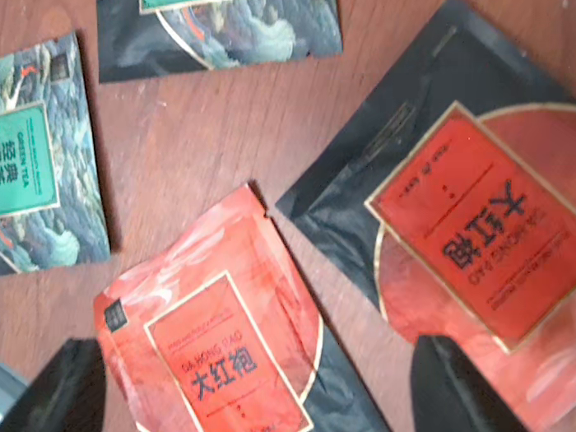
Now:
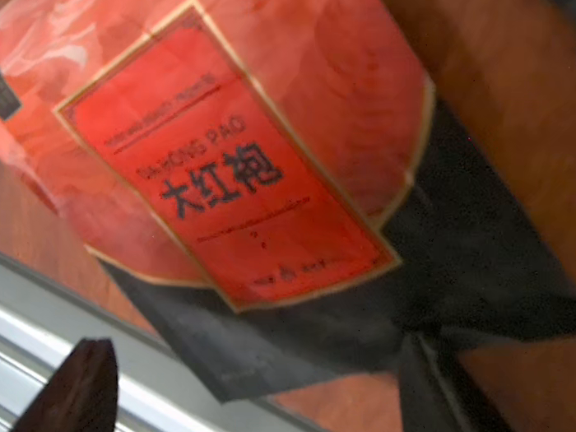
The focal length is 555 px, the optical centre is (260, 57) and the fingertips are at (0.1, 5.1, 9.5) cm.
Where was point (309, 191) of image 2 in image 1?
[269, 376]
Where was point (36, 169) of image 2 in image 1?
[123, 365]
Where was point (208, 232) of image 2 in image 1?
[213, 408]
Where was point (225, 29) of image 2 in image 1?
[238, 287]
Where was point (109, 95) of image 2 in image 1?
[176, 318]
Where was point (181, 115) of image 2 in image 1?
[211, 330]
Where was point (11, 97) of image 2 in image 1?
[122, 318]
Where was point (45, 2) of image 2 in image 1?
[155, 267]
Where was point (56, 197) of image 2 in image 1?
[129, 387]
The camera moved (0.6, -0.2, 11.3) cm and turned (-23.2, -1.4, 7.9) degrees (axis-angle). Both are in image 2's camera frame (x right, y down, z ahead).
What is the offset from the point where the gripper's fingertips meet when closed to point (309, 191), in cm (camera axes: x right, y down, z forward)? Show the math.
Same point in image 1: (269, 376)
Lens distortion: small, but non-square pixels can throw off triangulation
Estimated depth: about 8.4 cm
Right of the camera = (x - centre x) * depth / focal length = (309 - 260) * 8.4 / 555 = 0.7 cm
Down from the camera = (y - centre y) * depth / focal length = (191 - 57) * 8.4 / 555 = 2.0 cm
Offset = (right, down, depth) - fingertips = (0.7, 2.0, 8.4) - (0.1, 5.1, 9.5) = (0.6, -3.1, -1.1) cm
Would closing now pinch that exact spot? no
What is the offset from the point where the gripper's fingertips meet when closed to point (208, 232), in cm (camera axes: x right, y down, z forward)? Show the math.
Same point in image 1: (213, 408)
Lens distortion: small, but non-square pixels can throw off triangulation
Estimated depth: about 9.4 cm
Right of the camera: about -0.9 cm
Down from the camera: about 2.8 cm
Offset = (right, down, depth) - fingertips = (-0.9, 2.8, 9.4) - (0.1, 5.1, 9.5) = (-1.0, -2.3, -0.1) cm
Would closing now pinch that exact spot? no
